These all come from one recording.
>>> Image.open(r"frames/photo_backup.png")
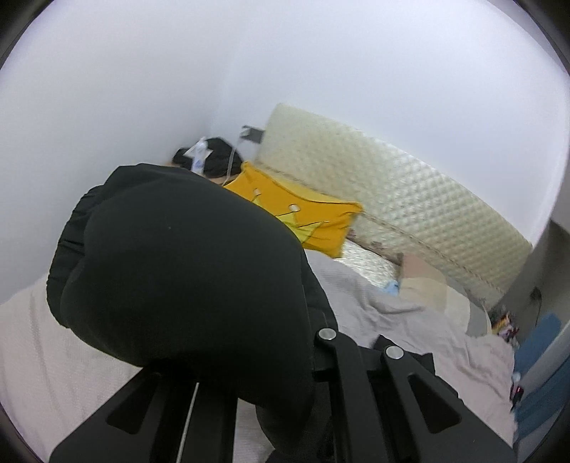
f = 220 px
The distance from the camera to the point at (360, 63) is 0.781 m.
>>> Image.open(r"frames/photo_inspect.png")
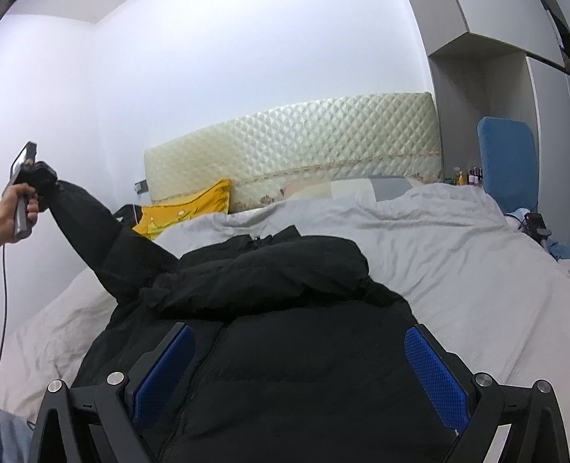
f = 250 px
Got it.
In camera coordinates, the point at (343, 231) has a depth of 0.723 m.
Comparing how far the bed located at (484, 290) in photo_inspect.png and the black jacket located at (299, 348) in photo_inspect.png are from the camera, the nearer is the black jacket.
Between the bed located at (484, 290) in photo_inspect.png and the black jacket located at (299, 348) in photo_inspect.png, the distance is 0.361 m.
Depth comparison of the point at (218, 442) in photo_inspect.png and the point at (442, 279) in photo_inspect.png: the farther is the point at (442, 279) in photo_inspect.png.
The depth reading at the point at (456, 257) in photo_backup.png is 0.846 m.
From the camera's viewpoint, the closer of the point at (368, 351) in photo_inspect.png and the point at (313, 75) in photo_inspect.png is the point at (368, 351) in photo_inspect.png.
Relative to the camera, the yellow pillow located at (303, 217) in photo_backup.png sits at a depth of 0.892 m.
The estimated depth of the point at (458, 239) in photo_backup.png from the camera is 0.822 m.
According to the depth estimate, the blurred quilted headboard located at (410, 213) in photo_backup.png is 0.901 m from the camera.
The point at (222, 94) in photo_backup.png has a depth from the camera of 1.127 m.
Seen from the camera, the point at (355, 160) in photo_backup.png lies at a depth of 0.924 m.
